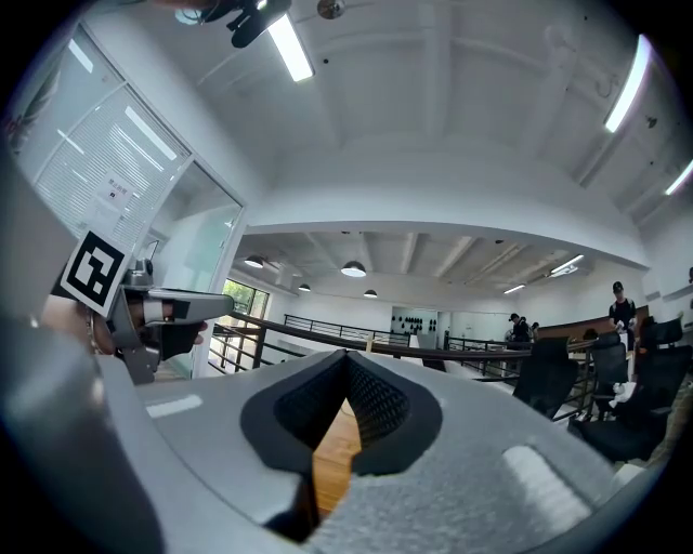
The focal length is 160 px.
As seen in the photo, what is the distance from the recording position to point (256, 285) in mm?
5672

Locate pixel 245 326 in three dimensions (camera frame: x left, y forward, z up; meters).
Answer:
(4.093, 5.737, -2.267)

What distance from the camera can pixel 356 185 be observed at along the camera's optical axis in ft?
5.95

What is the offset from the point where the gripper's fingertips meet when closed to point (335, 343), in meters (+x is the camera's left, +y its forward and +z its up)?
(0.096, 1.216, -0.579)

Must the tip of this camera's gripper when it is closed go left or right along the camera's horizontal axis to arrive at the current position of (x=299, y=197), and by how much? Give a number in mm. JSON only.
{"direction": "left", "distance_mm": 616}

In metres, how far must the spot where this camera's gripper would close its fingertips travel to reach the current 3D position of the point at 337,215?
1.73

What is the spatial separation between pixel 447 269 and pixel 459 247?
1.46 metres

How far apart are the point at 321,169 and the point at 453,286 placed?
22.805ft

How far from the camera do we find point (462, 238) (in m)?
3.83

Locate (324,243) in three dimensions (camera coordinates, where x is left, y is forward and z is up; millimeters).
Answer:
(747, 5259, 855)

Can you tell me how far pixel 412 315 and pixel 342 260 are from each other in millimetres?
4356

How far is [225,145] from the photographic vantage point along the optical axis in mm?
1450

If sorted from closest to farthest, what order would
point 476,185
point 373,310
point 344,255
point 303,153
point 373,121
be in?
point 476,185 → point 373,121 → point 303,153 → point 344,255 → point 373,310

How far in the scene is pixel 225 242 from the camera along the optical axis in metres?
1.73

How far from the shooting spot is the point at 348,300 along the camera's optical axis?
732.4 cm

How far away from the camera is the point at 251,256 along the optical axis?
385.7 cm

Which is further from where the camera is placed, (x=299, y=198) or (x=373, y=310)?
(x=373, y=310)

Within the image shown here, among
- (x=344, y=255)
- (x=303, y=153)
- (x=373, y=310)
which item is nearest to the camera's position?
(x=303, y=153)

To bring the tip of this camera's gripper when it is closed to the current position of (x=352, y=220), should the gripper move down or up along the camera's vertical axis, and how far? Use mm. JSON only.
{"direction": "up", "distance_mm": 568}

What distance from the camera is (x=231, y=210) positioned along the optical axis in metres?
1.77

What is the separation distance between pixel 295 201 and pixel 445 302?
696.5 centimetres

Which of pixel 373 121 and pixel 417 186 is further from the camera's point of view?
pixel 373 121

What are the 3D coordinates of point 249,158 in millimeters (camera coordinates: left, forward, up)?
(1369, 1821, 1568)

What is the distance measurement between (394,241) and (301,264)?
4180mm

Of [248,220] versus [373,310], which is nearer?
[248,220]

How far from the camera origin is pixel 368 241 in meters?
4.91

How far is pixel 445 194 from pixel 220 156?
8.658ft
